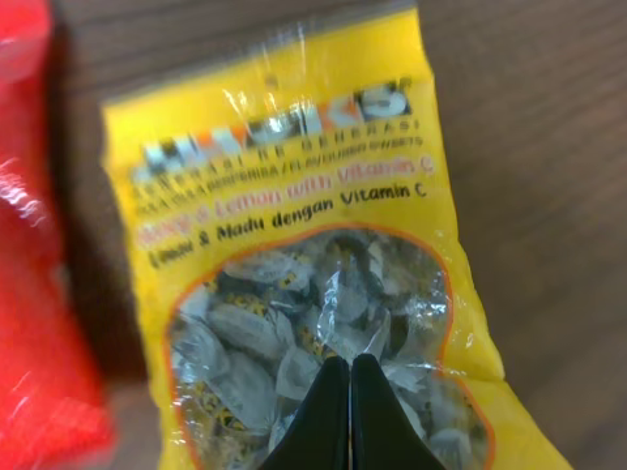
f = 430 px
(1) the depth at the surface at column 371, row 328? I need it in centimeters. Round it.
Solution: It's 12 centimeters away.
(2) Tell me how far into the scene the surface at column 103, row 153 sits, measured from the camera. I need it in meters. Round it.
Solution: Looks like 0.16 meters.
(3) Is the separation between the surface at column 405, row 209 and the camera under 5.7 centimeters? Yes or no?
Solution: No
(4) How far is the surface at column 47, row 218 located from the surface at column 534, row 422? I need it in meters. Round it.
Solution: About 0.17 meters, straight-line.
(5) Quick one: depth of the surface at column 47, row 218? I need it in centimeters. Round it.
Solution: Maybe 14 centimeters.
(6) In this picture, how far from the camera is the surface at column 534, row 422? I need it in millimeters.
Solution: It's about 131 millimeters away.
